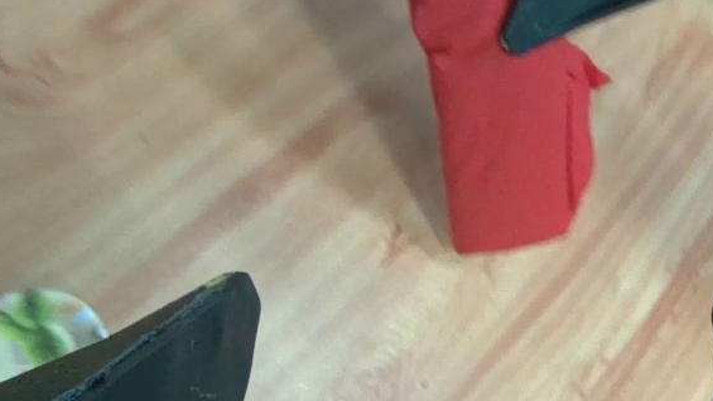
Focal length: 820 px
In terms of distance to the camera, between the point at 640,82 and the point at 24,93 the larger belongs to the point at 640,82.
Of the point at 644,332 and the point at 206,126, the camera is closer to the point at 206,126.
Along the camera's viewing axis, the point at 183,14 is 0.393 m out.
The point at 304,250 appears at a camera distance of 0.387 m.
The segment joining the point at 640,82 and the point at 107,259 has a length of 0.332 m.
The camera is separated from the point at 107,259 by 0.353 m.
